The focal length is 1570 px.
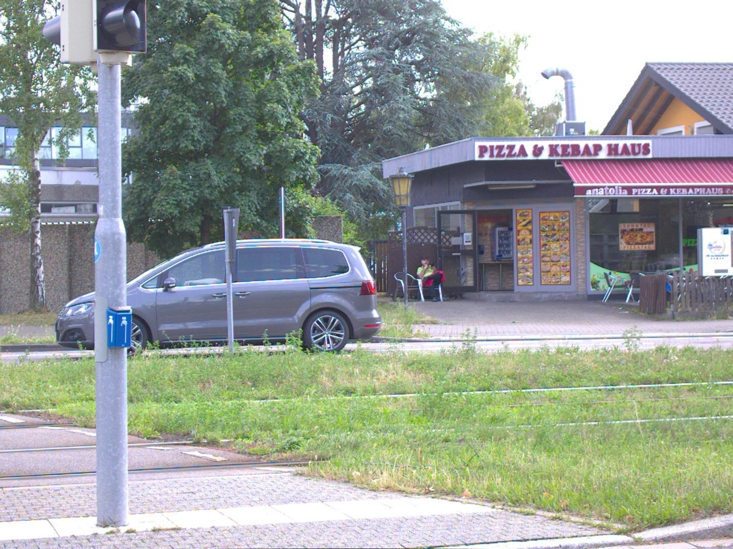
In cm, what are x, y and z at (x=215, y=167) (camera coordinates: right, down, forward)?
(-318, -223, 3299)

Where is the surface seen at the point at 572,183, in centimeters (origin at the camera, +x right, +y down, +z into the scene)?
(506, -222, 3863)

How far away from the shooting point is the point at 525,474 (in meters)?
9.36

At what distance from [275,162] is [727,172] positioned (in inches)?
443

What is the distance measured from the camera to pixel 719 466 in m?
9.73

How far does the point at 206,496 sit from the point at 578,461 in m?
2.28

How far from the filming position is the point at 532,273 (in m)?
39.7

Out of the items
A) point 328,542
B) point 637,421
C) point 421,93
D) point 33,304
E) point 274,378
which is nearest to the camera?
point 328,542

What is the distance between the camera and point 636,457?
402 inches

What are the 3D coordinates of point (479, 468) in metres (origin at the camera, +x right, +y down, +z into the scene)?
(0.70, 1.20, 9.78)

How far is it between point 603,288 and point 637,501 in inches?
1197

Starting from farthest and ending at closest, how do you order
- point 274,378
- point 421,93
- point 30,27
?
point 421,93, point 30,27, point 274,378

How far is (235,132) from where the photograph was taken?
3345 centimetres

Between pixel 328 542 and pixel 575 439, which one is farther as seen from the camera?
pixel 575 439

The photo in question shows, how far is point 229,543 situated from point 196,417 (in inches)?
205

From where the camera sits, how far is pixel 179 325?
22.4 meters

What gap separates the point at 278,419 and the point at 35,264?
2841 cm

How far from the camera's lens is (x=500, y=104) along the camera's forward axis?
7408cm

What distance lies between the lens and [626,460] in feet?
33.8

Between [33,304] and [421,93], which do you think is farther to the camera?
[421,93]

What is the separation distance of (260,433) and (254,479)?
7.85ft

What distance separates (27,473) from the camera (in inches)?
412

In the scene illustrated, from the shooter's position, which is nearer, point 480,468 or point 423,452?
point 480,468
